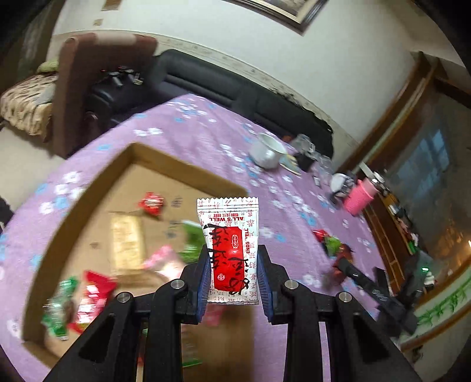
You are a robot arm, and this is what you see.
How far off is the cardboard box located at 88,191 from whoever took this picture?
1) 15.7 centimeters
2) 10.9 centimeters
1
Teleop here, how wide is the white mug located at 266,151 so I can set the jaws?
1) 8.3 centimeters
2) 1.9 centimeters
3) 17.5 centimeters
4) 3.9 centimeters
1
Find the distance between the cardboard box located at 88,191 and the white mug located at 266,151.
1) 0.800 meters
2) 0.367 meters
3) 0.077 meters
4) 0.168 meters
2
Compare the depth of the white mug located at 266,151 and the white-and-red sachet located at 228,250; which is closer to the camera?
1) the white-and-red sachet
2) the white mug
1
